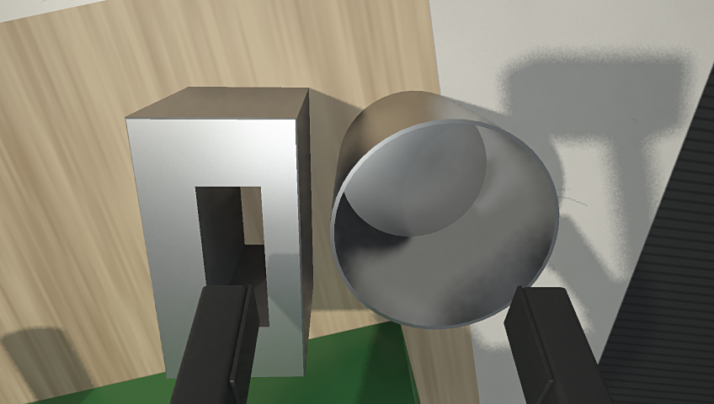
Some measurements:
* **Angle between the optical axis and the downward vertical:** 21°
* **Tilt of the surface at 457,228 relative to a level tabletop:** 87°
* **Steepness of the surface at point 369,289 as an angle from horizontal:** 89°
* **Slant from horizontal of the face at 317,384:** 90°
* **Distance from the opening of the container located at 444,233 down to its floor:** 2 inches
